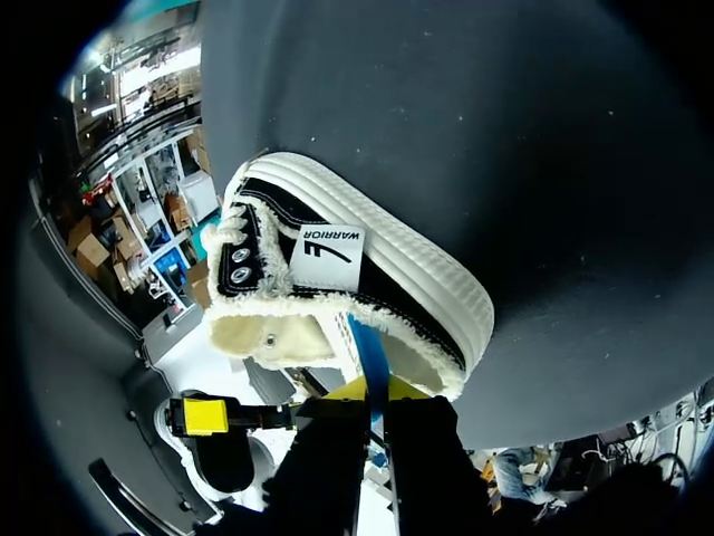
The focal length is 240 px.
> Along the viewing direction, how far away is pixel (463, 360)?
10.2 centimeters
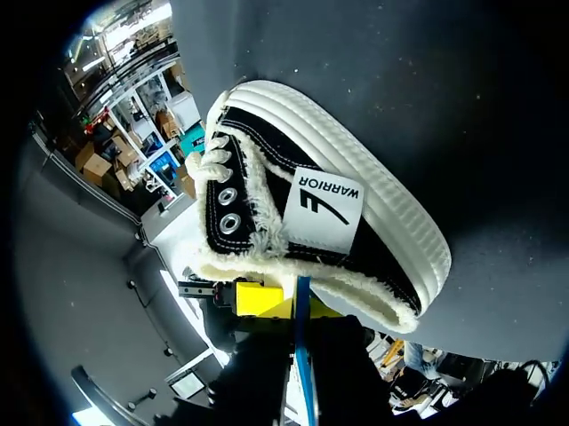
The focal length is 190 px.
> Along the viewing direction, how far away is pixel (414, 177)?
8.4 centimeters
